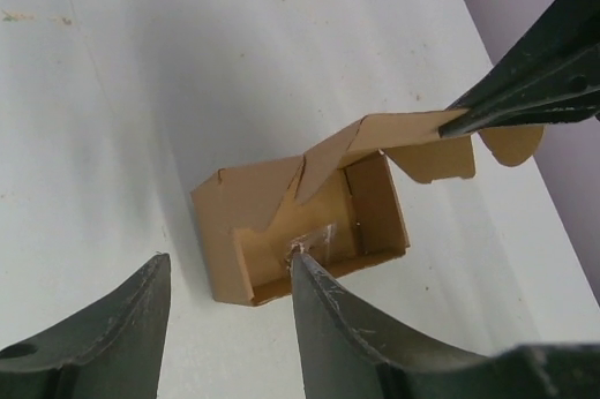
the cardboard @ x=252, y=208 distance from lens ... 289 millimeters
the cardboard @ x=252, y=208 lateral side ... right
